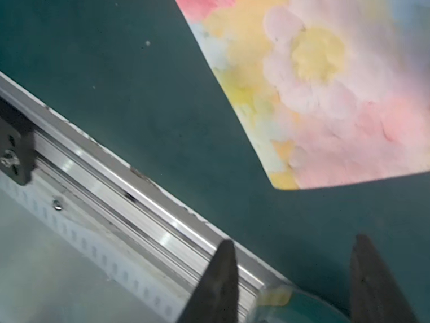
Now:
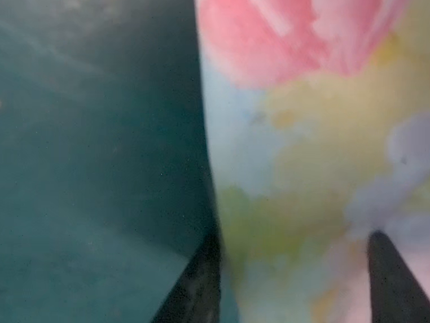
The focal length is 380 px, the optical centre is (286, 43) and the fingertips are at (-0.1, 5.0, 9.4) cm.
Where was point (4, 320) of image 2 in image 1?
[186, 152]
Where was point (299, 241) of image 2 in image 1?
[250, 97]
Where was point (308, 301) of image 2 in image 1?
[272, 142]
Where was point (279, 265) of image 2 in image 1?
[245, 110]
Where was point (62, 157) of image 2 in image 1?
[175, 62]
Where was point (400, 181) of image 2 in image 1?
[280, 51]
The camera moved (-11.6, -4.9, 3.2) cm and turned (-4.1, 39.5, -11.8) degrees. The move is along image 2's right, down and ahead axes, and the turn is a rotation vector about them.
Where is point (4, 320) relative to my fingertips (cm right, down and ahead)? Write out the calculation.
In image 1: (186, 152)
Lens distortion: small
With the camera's turn undone = (186, 152) rotated by (4.1, -39.5, 11.8) degrees = (-272, 108)
Disparity in x = -272 - 4 = -276 px
Pixels from centre = -272 - 286 = -558 px
Depth = (focal length · move right - pixels from centre · move ahead) / disparity = (380 · (-11.6) - (-558) · 3.2) / (-276) = (-4408 - (-1785.6)) / (-276) = -2622.4 / (-276) = 9.5 cm
Right of the camera ≈ -7.1 cm
Down from the camera ≈ 6.5 cm
Offset = (right, down, depth) - fingertips = (-7.1, 6.5, 9.5) - (-0.1, 5.0, 9.4) = (-7.0, 1.5, 0.1) cm
Between the fingers? no
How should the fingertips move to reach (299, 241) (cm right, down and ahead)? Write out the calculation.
In image 1: (250, 97)
Lens distortion: small
With the camera's turn undone = (250, 97) rotated by (4.1, -39.5, 11.8) degrees = (-103, 38)
Disparity in x = -103 - 299 = -402 px
Pixels from centre = -103 - 286 = -389 px
Depth = (focal length · move right - pixels from centre · move ahead) / disparity = (380 · (-11.6) - (-389) · 3.2) / (-402) = (-4408 - (-1244.8)) / (-402) = -3163.2 / (-402) = 7.9 cm
Right of the camera ≈ 0.3 cm
Down from the camera ≈ 3.9 cm
Offset = (right, down, depth) - fingertips = (0.3, 3.9, 7.9) - (-0.1, 5.0, 9.4) = (0.4, -1.1, -1.5) cm
Between the fingers? maybe
